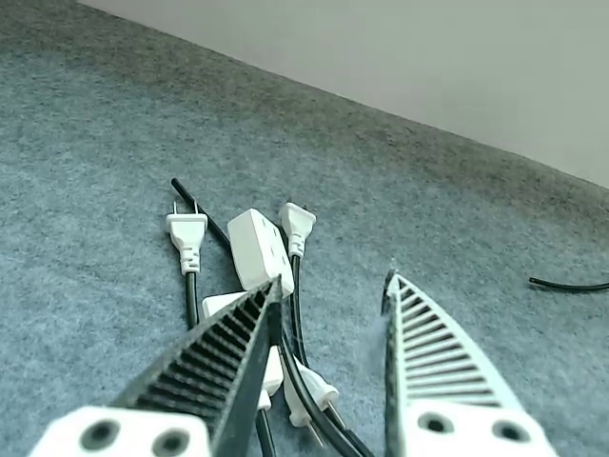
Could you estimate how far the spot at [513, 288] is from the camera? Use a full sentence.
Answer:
The distance between the lens and the spot at [513, 288] is 29.5 cm.
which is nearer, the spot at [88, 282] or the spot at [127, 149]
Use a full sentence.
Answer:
Of the spot at [88, 282] and the spot at [127, 149], the lower depth value goes to the spot at [88, 282].
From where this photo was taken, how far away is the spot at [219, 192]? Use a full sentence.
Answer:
From the lens, the spot at [219, 192] is about 28.3 cm away.
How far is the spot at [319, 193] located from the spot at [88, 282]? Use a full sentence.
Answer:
Between the spot at [319, 193] and the spot at [88, 282], the distance is 16.2 cm.
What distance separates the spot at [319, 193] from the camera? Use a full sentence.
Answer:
The spot at [319, 193] is at a depth of 31.2 cm.
